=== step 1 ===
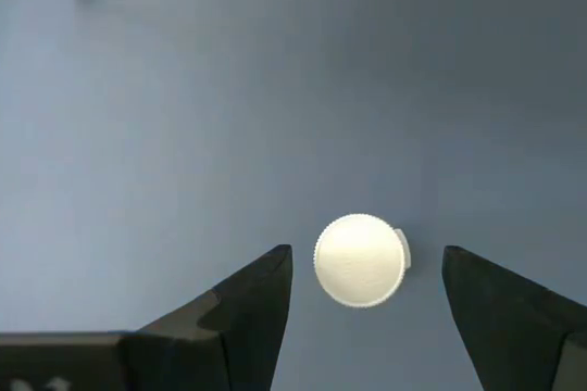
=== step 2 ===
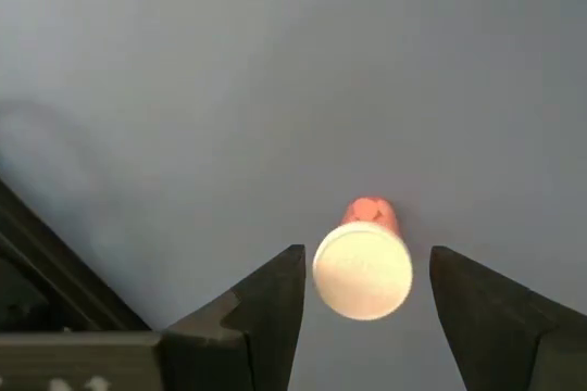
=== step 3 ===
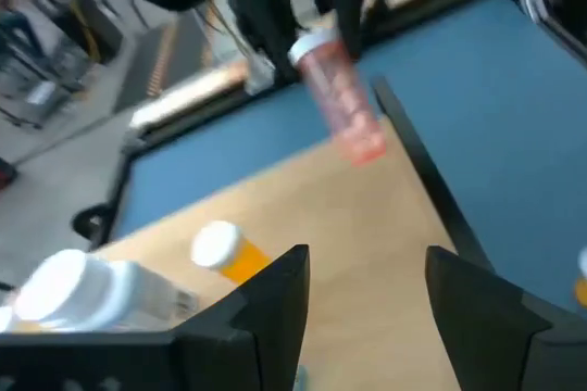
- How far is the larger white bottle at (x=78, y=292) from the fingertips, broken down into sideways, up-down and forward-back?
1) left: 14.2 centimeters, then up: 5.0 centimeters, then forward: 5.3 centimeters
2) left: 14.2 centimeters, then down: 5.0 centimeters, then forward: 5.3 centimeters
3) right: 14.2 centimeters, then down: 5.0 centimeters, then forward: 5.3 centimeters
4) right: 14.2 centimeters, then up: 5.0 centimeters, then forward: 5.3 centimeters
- 2
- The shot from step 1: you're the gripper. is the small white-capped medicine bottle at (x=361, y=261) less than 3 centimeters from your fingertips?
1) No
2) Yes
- 2
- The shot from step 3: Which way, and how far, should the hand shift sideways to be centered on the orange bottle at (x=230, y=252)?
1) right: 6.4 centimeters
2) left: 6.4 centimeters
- 2
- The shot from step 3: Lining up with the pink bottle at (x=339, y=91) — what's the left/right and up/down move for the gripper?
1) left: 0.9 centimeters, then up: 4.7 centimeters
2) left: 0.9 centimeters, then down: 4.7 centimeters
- 1
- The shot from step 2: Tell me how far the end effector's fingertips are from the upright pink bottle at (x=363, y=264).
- 2.5 centimeters
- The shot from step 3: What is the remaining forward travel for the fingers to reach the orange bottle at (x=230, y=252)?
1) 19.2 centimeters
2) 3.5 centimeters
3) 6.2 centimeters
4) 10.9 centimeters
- 3
